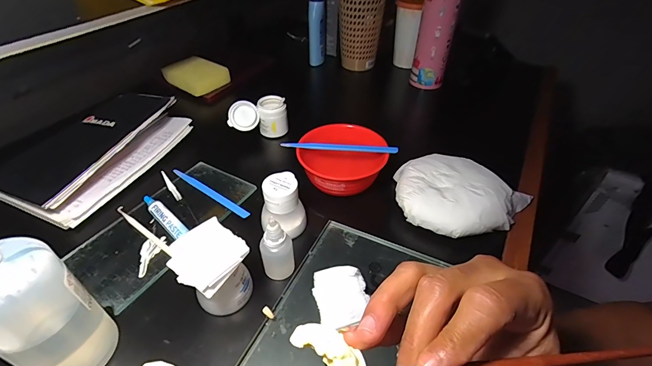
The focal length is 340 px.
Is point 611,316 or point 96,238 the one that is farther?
point 96,238

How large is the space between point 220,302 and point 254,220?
0.109 meters

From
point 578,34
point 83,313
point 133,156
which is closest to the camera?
point 83,313

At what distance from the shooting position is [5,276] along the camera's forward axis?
0.668ft

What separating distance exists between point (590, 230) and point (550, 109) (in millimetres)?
375

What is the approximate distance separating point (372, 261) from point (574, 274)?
41.03 inches

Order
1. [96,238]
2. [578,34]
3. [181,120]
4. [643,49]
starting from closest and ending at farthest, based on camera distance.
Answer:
[96,238]
[181,120]
[578,34]
[643,49]

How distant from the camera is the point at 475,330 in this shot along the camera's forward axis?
161 mm

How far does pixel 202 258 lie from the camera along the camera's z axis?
28.0 cm

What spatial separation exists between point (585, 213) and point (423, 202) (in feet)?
2.854

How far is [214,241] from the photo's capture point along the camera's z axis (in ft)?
0.962

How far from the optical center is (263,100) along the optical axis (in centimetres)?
51.7

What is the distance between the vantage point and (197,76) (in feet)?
1.983

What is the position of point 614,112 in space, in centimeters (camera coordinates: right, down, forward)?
(79.4, -19.5, 93.1)

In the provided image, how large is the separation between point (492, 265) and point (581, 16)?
2.025 ft

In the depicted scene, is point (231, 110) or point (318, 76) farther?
point (318, 76)

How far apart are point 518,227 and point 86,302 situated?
0.420 m

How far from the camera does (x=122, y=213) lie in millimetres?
397

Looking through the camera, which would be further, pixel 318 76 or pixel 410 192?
pixel 318 76

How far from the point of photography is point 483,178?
0.384m

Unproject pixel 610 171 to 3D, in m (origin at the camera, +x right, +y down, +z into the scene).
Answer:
(0.728, -0.029, 0.868)

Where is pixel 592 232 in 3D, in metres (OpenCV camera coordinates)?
(0.771, 0.142, 0.979)

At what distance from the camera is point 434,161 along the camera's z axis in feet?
1.356
